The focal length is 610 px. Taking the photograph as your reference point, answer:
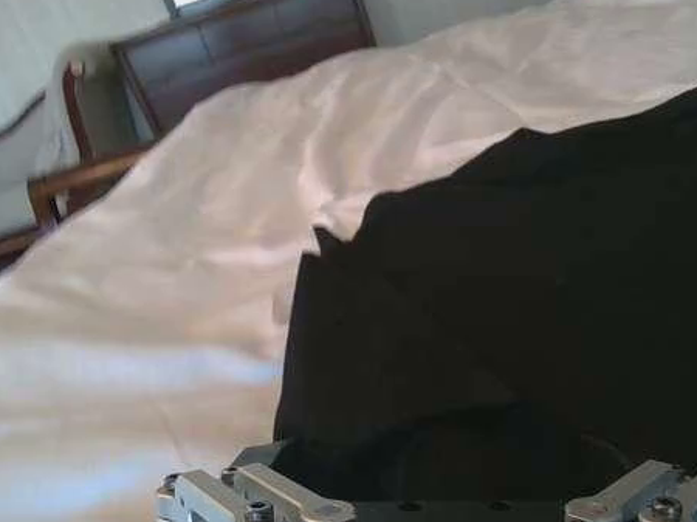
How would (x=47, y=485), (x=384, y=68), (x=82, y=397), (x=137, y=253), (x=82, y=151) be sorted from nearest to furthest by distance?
(x=47, y=485) < (x=82, y=397) < (x=137, y=253) < (x=384, y=68) < (x=82, y=151)

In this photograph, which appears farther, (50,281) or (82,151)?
(82,151)

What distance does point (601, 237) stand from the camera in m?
0.30

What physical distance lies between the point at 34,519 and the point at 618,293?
9.71 inches

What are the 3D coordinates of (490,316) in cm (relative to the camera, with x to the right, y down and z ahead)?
(6.4, 2.5, 26.9)

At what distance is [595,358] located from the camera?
8.87 inches

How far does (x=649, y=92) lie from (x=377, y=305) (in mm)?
353

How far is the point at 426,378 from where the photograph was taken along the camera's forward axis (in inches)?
9.13

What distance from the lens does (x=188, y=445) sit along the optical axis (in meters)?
0.25

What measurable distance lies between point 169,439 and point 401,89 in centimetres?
67.4

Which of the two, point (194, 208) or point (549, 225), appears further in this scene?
point (194, 208)

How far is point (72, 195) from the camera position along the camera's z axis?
1613 mm

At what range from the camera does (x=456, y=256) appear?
32.4cm

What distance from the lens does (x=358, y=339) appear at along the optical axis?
0.26 m

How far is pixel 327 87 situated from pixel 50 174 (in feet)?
2.81

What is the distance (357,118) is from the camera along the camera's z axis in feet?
2.47

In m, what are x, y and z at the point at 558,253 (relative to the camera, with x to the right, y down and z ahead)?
(0.104, -0.004, 0.296)
